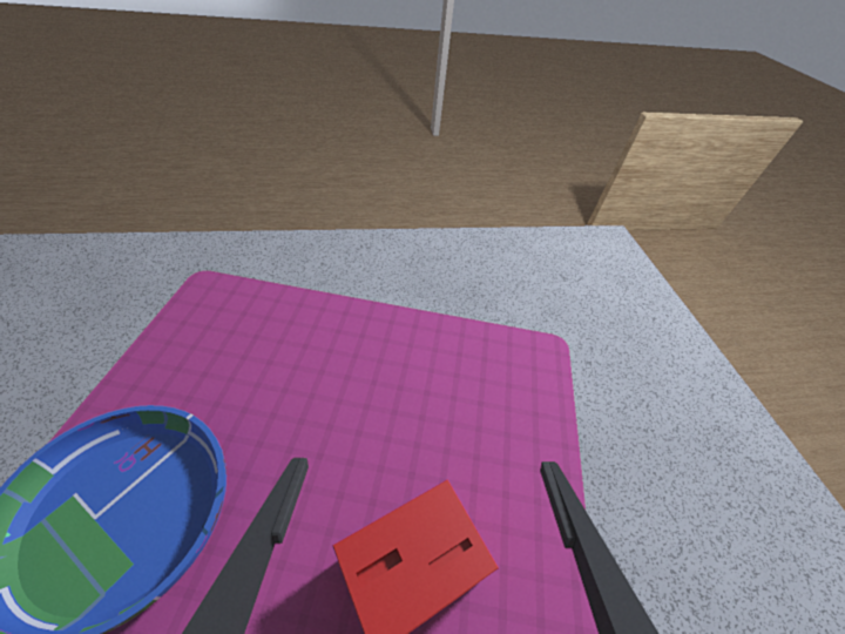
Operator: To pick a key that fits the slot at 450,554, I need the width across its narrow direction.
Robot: 0.4 cm
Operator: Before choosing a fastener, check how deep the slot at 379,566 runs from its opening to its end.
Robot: 0.6 cm
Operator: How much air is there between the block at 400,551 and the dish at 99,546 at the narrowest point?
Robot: 6.3 cm
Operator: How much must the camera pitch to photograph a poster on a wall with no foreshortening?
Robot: 49 degrees
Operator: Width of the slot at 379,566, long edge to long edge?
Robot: 0.6 cm
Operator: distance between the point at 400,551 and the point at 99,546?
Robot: 15.5 cm
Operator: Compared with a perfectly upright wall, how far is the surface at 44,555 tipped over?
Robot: 90 degrees
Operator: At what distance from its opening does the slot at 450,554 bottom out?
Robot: 0.4 cm
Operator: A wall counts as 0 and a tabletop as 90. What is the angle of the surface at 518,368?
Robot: 90 degrees
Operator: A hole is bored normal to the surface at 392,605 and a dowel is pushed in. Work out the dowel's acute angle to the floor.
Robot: 90 degrees
